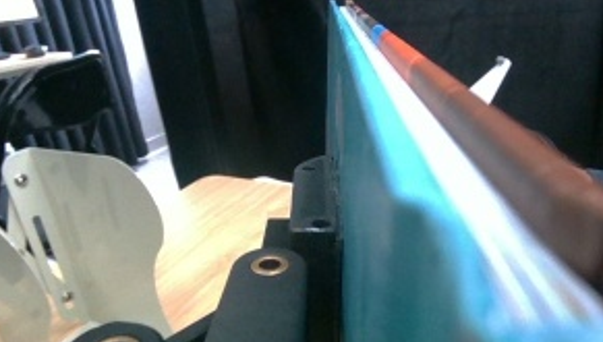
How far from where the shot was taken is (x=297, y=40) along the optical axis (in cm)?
145.5

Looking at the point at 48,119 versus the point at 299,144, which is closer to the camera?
the point at 48,119

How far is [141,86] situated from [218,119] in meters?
1.146

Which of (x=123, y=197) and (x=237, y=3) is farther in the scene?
(x=237, y=3)

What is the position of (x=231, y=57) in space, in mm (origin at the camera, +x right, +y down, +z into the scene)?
(-245, -399, 1596)

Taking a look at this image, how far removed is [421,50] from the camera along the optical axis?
1.251 metres

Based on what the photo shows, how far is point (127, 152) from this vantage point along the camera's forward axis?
2.492 metres

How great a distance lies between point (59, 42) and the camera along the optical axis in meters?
2.086

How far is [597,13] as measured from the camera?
99.5 cm

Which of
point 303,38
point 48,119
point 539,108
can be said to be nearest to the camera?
point 48,119

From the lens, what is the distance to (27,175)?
35.9cm

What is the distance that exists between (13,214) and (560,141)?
1.188m

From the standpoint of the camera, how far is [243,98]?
1.645 metres

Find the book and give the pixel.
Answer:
(415, 274)

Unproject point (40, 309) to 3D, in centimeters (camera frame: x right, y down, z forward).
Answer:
(-17.2, 9.2, 29.8)

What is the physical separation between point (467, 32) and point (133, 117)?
1894mm

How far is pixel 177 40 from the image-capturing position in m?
1.453

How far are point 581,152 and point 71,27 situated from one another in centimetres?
214.0
